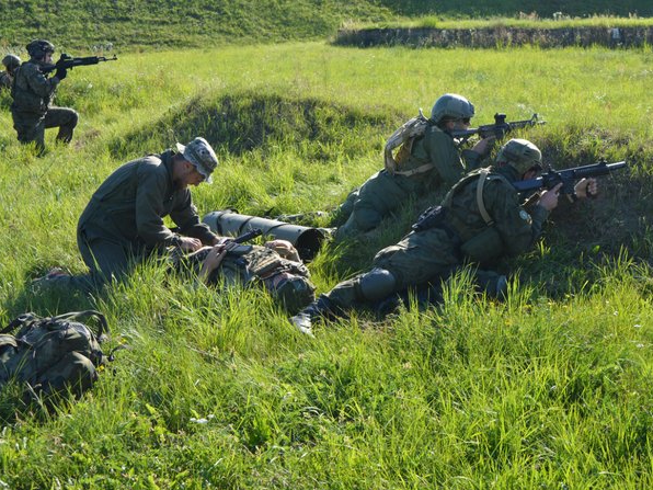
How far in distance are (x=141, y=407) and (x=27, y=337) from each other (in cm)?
97

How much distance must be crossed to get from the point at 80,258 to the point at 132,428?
3.41 metres

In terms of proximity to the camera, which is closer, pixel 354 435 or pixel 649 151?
pixel 354 435

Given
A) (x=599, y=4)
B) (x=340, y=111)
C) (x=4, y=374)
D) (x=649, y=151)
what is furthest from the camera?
(x=599, y=4)

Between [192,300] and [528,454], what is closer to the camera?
[528,454]

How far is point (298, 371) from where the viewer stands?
4.45 metres

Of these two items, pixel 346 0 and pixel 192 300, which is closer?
pixel 192 300

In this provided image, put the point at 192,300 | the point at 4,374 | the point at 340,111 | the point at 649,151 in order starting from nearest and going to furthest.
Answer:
the point at 4,374 → the point at 192,300 → the point at 649,151 → the point at 340,111

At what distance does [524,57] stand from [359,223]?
1116cm

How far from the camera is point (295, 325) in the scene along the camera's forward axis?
5.32 metres

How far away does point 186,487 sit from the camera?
3626mm

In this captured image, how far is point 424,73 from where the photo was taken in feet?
50.7

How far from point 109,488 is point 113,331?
1822 millimetres

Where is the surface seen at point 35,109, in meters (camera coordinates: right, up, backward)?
(-4.77, 2.23, -12.54)

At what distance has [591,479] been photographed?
11.0 ft

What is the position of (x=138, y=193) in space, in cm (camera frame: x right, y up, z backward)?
(-158, 43, -641)

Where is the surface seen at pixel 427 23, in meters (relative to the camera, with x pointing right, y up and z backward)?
(3.30, 7.20, -24.83)

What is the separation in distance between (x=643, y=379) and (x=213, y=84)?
36.7 ft

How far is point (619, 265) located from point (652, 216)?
2.67 feet

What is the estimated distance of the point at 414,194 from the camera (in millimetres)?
7731

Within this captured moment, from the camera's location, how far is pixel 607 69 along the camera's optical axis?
1430 cm

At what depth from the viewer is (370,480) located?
351cm

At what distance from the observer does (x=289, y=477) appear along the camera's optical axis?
3624mm
